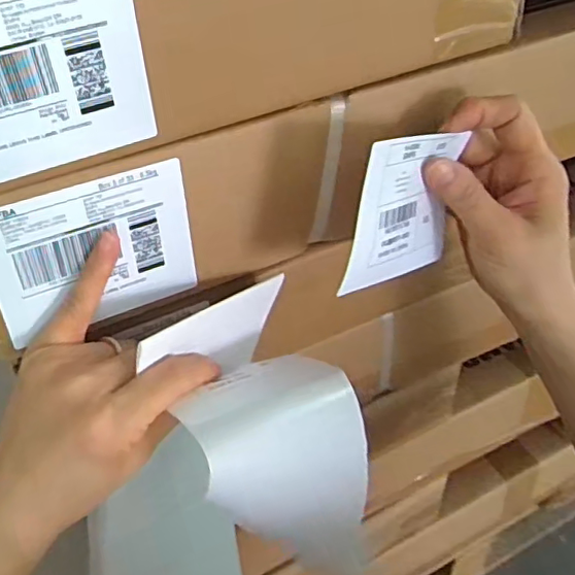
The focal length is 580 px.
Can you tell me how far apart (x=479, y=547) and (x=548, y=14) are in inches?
27.69

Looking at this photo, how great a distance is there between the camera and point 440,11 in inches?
11.30

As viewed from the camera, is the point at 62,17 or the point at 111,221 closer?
the point at 62,17

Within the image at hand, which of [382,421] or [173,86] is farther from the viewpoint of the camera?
[382,421]

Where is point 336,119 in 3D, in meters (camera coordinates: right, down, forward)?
(0.025, -0.092, 0.307)

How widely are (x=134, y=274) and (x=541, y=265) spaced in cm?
21.3

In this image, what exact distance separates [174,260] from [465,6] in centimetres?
19.9

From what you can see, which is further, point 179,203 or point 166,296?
point 166,296

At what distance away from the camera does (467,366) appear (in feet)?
2.162

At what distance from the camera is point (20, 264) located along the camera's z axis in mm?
259

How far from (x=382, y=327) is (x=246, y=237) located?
166 millimetres

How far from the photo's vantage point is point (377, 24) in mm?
278

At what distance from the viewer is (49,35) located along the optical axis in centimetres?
20.0

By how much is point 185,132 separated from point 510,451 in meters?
0.671

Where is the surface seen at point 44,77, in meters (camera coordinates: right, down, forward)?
(-0.097, -0.084, 0.210)

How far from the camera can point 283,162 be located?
0.310 metres

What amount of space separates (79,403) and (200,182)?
118mm

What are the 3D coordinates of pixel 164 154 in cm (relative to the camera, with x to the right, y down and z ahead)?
(-6.0, -6.5, 26.5)

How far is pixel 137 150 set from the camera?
0.837ft

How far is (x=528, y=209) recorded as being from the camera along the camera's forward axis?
1.051ft

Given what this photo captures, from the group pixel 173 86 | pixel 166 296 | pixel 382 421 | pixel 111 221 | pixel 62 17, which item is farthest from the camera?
pixel 382 421

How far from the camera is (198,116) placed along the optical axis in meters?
0.261

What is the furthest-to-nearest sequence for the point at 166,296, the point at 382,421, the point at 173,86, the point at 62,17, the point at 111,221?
the point at 382,421 → the point at 166,296 → the point at 111,221 → the point at 173,86 → the point at 62,17
